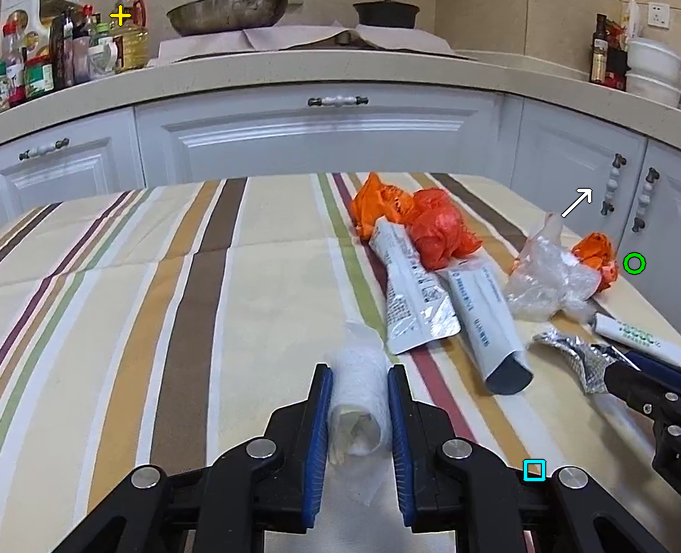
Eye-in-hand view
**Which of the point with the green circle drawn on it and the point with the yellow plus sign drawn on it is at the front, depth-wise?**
The point with the green circle drawn on it.

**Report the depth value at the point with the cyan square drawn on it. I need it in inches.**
5.6 inches.

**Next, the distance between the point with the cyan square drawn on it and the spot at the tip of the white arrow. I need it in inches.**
25.7 inches.

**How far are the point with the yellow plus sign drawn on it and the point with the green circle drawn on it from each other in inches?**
50.5 inches.

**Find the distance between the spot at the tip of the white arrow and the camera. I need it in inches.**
23.7 inches.

